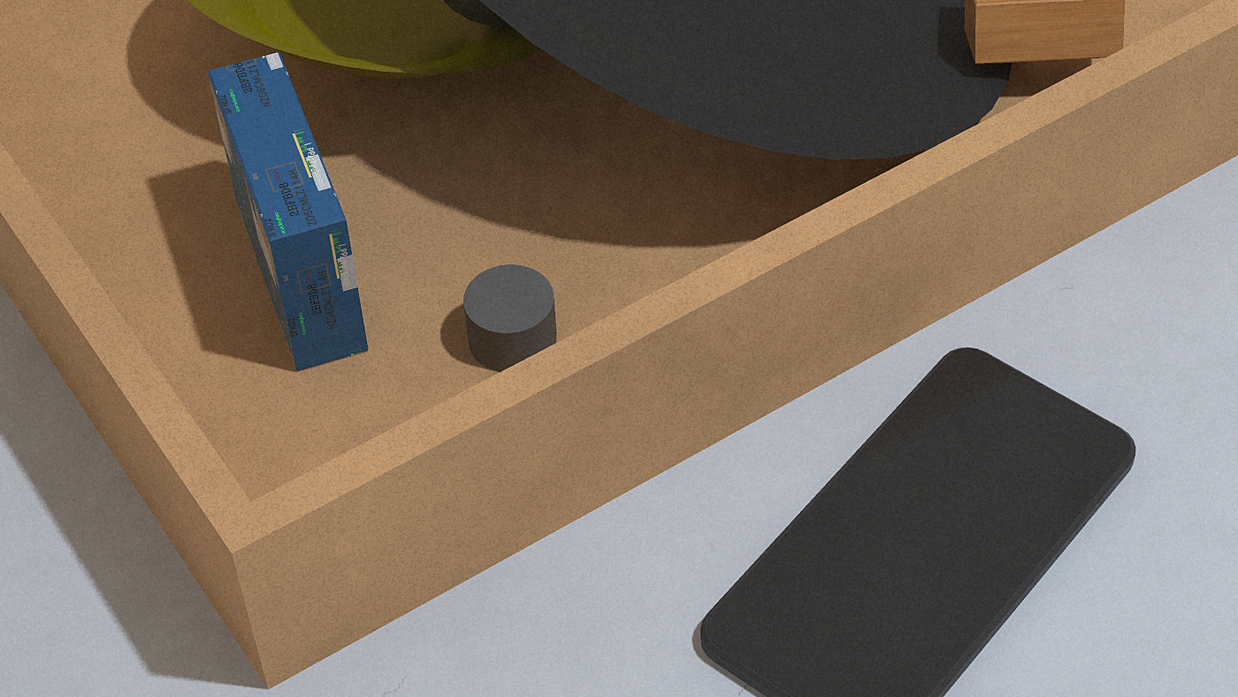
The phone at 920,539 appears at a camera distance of 76.0 cm.
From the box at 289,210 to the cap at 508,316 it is 8.4 cm.
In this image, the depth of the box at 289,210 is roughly 77.3 cm.
